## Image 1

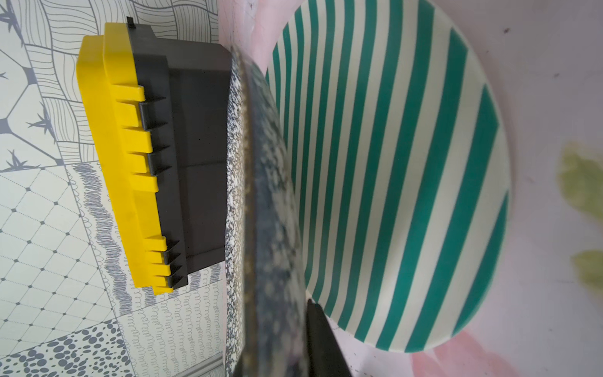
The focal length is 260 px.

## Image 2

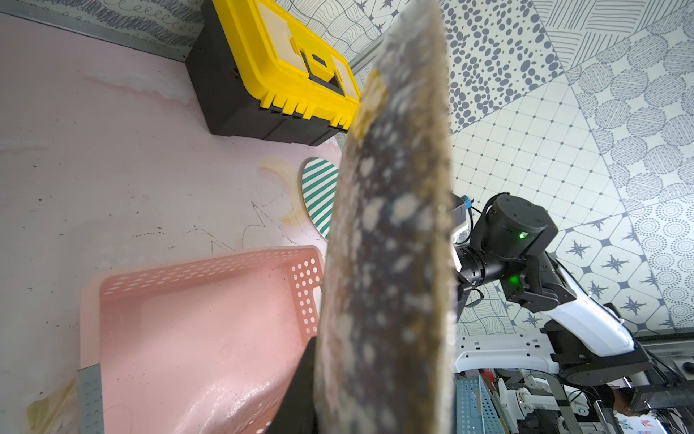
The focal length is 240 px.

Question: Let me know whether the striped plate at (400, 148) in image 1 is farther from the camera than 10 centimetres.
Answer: Yes

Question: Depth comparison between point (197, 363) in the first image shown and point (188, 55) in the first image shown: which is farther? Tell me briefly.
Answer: Point (197, 363) in the first image shown is further away.

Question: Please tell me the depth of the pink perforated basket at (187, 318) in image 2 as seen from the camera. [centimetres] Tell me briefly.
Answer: Roughly 30.3 centimetres.

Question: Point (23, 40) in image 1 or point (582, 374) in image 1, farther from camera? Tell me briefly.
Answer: Point (23, 40) in image 1 is further.

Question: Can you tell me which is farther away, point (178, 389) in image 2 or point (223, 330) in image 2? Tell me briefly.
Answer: Point (223, 330) in image 2, I'd say.

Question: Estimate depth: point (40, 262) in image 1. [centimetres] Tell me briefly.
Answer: That's 47.6 centimetres.

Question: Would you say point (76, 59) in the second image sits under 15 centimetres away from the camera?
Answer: No

